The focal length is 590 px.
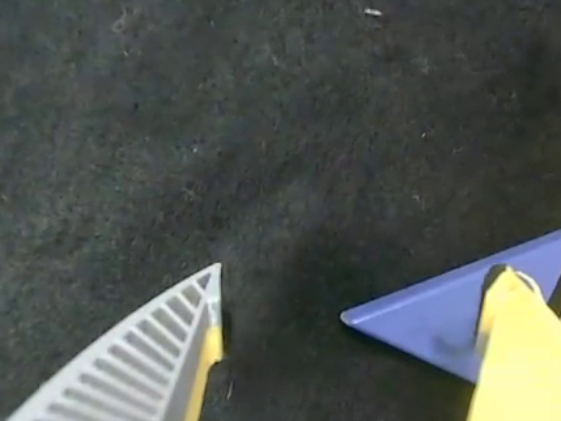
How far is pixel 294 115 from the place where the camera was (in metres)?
0.154

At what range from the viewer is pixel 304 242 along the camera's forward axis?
0.513ft

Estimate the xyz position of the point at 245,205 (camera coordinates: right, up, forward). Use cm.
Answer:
(-0.9, 0.1, 15.4)

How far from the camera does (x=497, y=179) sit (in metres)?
0.162

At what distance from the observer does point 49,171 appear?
0.147 meters

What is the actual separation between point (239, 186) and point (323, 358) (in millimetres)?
51

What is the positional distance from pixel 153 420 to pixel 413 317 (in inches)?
3.34

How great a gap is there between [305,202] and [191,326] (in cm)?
5.9

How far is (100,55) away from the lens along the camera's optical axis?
14.6 cm

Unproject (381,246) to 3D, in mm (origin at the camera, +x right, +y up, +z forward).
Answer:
(27, -10, 159)

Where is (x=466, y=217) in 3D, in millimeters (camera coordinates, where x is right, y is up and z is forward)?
(50, -2, 161)

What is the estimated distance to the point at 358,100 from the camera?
6.12 inches

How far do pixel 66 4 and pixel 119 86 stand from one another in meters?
0.024

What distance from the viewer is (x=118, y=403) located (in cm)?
8.8

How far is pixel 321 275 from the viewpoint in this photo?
158mm

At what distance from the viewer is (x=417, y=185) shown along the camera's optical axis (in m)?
0.159

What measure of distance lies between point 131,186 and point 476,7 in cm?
10.2

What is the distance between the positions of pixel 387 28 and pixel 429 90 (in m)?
0.020
